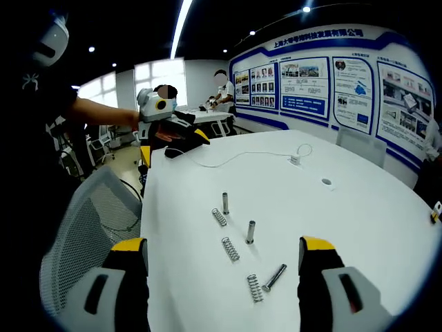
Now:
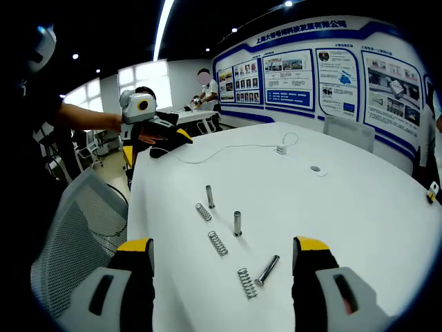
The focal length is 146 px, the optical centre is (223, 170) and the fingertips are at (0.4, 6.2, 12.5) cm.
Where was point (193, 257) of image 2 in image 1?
[206, 261]
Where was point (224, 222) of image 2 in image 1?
[237, 229]
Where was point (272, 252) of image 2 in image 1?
[280, 260]
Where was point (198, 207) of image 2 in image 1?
[214, 212]
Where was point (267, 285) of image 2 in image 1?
[273, 291]
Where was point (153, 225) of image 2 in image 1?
[165, 225]
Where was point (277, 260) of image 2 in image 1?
[284, 269]
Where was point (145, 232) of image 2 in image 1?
[156, 232]
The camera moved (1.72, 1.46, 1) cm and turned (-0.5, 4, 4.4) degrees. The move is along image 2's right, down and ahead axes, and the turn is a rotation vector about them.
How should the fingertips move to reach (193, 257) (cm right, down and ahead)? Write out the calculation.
Match in image 1: (206, 261)
Lens distortion: too large to triangulate
Depth: about 21.8 cm
Right of the camera: about -5.2 cm
Down from the camera: about 15.1 cm
Offset = (right, down, depth) - fingertips = (-5.2, 15.1, 21.8) - (0.4, 6.2, 12.5) = (-5.6, 8.9, 9.3) cm
Between the fingers? no
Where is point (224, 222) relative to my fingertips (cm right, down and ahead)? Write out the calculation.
Match in image 1: (237, 229)
Lens distortion: small
Corrected for the turn = (237, 229) rotated by (0.5, -4, -4.4) degrees = (231, 226)
Shift in x = 231 - 224 = 7 px, too small to triangulate
Depth: about 29.1 cm
Right of the camera: about 0.1 cm
Down from the camera: about 10.8 cm
Offset = (right, down, depth) - fingertips = (0.1, 10.8, 29.1) - (0.4, 6.2, 12.5) = (-0.3, 4.6, 16.6) cm
Between the fingers? no
